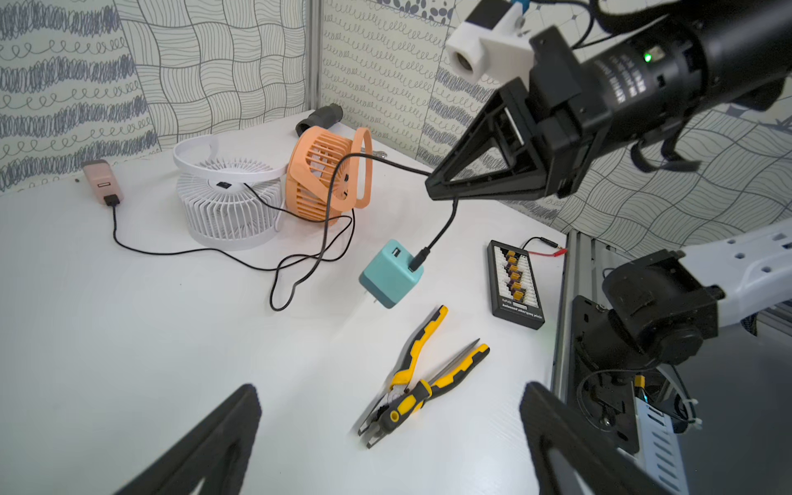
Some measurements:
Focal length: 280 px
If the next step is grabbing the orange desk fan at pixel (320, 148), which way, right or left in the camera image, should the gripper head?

Left.

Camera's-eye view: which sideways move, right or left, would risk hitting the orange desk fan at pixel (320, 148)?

Left.

